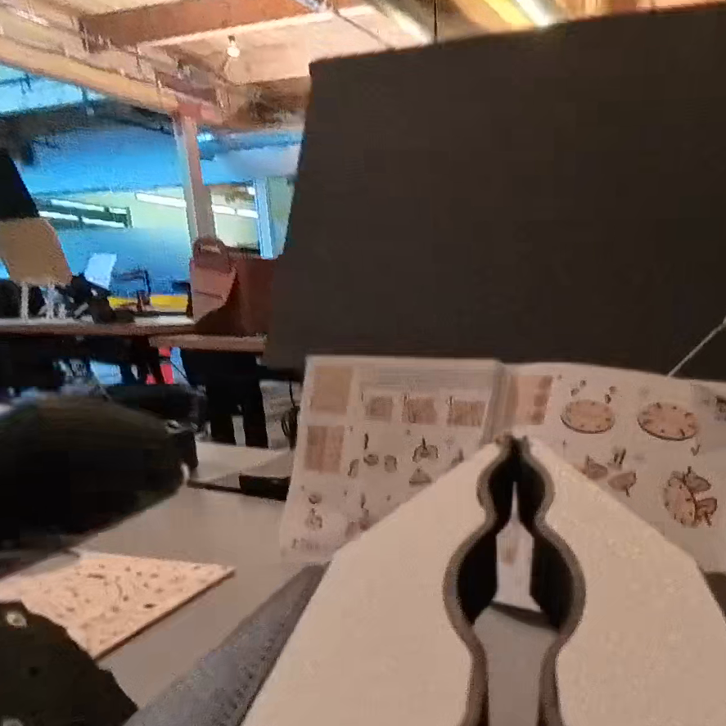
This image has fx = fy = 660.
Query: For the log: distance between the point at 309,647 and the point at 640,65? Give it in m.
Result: 0.548 m
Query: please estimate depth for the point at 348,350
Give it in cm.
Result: 56.8 cm
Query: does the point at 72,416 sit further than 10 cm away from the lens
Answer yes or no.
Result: yes
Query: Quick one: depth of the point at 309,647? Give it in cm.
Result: 8.0 cm
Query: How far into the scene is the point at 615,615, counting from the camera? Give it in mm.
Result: 76 mm
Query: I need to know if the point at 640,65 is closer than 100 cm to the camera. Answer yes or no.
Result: yes
